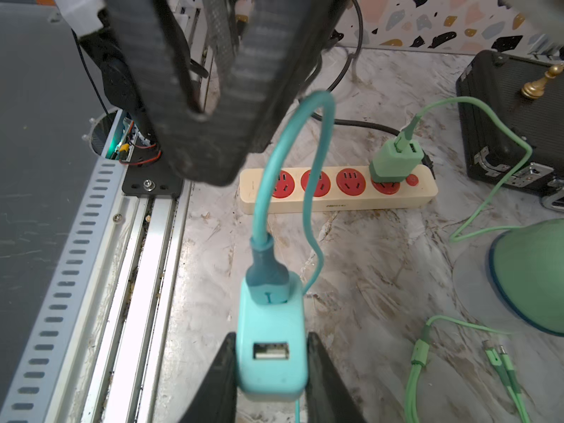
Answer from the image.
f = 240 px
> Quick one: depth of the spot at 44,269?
24.5 cm.
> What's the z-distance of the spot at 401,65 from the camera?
45.5 cm.
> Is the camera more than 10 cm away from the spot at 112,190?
Yes.
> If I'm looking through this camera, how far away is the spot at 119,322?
23.7 cm.
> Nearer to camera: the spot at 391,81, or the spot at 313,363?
The spot at 313,363.
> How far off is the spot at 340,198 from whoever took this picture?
28.7 cm.
